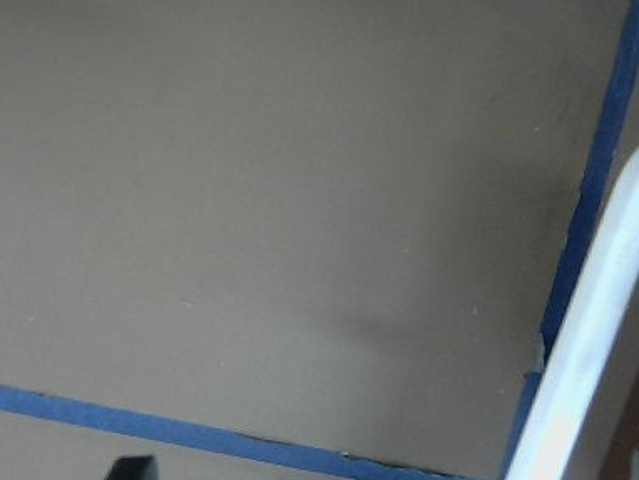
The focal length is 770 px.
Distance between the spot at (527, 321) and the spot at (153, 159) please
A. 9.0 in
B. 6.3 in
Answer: B.
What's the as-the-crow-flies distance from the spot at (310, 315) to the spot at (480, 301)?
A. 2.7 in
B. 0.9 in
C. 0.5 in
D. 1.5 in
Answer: A.
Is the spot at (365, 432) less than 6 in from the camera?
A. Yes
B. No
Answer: B.
